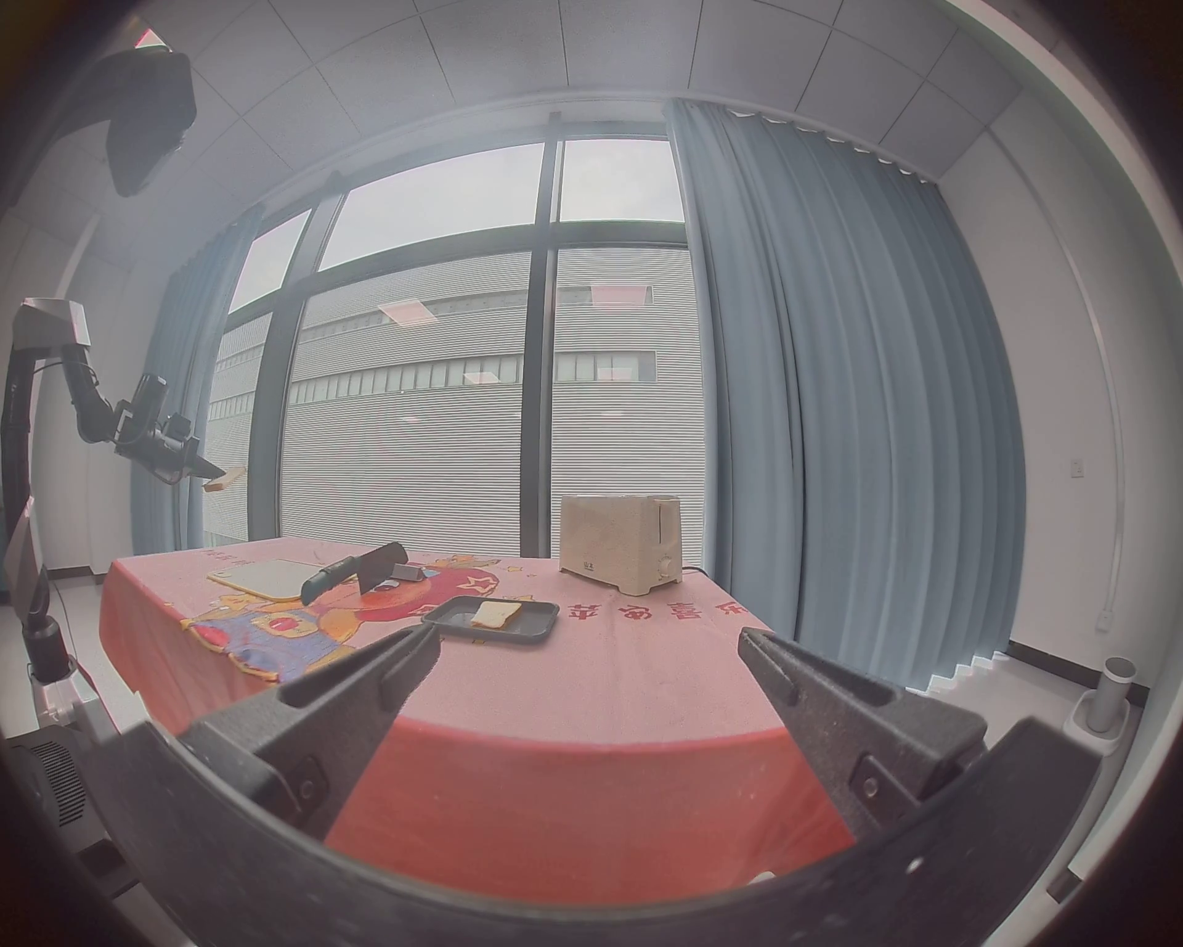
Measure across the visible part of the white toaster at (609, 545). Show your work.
Actual size ≈ 23.5 cm
Edges: (560, 545), (681, 545)
Apparent size = 681 - 560 = 121 px
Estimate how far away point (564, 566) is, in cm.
64.1
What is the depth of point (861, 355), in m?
0.888
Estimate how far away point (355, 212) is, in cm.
130.9
